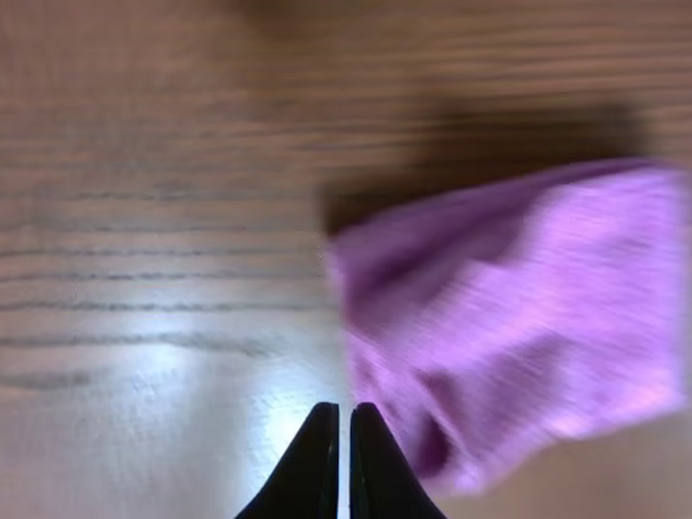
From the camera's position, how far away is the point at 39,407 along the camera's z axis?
197mm

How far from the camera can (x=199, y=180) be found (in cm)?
18.4

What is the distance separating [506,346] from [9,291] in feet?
0.638

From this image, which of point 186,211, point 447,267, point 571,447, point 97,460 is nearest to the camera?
point 447,267

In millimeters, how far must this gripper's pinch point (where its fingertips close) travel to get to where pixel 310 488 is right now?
34

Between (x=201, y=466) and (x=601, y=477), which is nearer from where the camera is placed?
(x=201, y=466)

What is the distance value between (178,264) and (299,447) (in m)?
0.137

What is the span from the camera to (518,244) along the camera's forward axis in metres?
0.164

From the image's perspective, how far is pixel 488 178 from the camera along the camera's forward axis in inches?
8.15

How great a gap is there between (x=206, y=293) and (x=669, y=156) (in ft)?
0.732

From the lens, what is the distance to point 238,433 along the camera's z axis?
0.219 m

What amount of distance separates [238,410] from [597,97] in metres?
0.214

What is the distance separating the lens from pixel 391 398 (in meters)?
0.168

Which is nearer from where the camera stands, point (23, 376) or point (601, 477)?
point (23, 376)

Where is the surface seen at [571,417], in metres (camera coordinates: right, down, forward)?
(0.091, 0.063, 0.188)

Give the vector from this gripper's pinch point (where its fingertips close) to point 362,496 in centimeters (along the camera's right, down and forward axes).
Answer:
(0.4, -0.2, -3.3)

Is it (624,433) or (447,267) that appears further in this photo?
(624,433)

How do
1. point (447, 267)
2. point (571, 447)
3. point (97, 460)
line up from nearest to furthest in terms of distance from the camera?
point (447, 267) → point (97, 460) → point (571, 447)

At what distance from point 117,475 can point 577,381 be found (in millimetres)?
207

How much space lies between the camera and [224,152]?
182 mm

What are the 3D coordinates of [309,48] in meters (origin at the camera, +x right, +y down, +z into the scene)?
(-0.014, -0.080, 0.178)

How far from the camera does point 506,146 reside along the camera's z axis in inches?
8.05

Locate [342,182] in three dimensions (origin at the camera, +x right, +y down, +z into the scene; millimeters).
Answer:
(-2, -32, 195)

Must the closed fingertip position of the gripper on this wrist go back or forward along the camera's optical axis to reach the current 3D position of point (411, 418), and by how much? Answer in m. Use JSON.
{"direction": "forward", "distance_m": 0.075}

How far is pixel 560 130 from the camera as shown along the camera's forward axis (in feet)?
0.679

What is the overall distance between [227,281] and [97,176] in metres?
0.064

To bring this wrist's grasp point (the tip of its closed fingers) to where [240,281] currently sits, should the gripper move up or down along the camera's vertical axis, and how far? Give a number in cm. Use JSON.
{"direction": "up", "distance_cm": 2.4}
